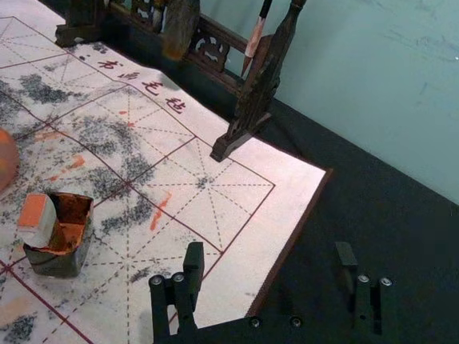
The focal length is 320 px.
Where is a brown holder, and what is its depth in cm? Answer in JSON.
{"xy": [61, 259], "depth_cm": 18.2}
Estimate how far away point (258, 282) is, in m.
0.242
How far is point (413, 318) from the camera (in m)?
0.261
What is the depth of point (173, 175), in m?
0.291
